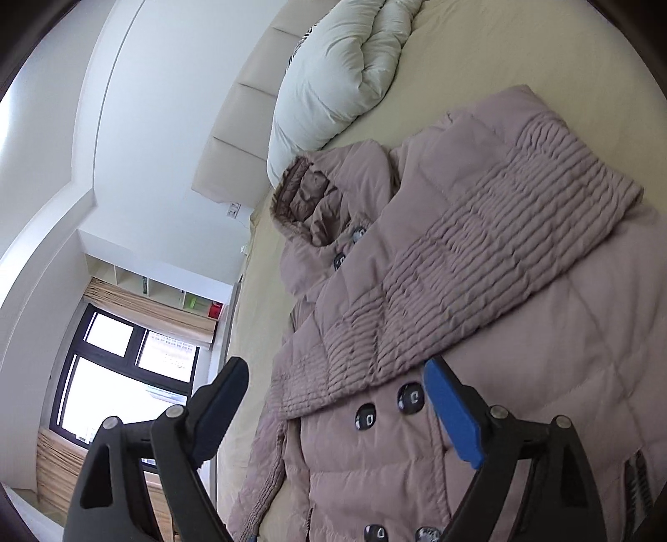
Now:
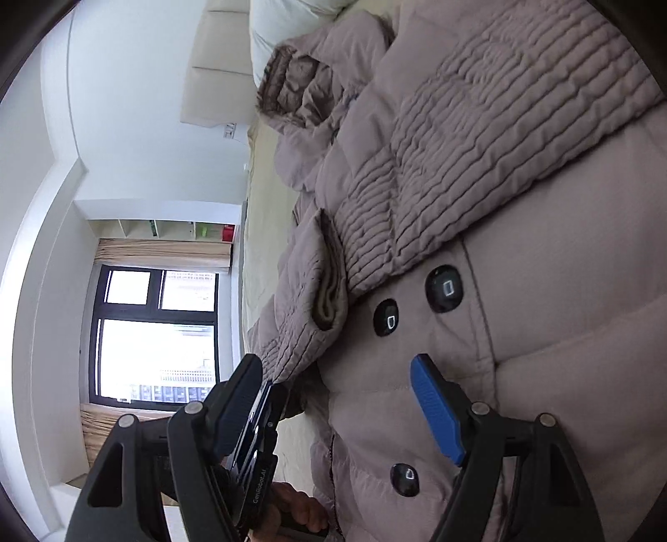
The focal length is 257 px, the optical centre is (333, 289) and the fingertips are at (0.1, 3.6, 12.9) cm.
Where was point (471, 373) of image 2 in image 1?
[426, 456]
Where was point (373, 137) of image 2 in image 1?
[370, 276]
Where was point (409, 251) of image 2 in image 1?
[386, 369]
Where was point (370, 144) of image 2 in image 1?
[367, 281]
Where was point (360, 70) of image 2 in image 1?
[367, 205]
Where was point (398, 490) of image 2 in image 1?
out of view
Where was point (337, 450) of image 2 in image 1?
[315, 520]
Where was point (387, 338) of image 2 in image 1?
[366, 431]
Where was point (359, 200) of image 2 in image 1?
[353, 325]
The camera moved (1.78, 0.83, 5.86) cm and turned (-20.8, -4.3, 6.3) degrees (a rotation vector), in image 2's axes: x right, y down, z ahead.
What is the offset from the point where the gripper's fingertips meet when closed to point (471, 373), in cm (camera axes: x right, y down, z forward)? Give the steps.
In image 1: (426, 456)
Lens distortion: too large to triangulate
Depth: about 11.0 cm
Right of the camera: about 6.8 cm
Down from the camera: about 4.2 cm
Offset = (right, down, depth) - fingertips = (6.8, 4.2, 11.0) - (0.1, 3.6, 12.9) = (6.7, 0.6, -1.9) cm
Would the fingertips close on that exact spot? no
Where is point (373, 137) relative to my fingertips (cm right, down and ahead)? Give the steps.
In image 1: (370, 276)
Lens distortion: too large to triangulate
Depth: about 16.8 cm
Right of the camera: about 3.0 cm
Down from the camera: about -11.4 cm
Offset = (right, down, depth) - fingertips = (3.0, -11.4, 16.8) - (0.1, 3.6, 12.9) = (2.9, -15.0, 3.9) cm
Would the fingertips close on that exact spot? no
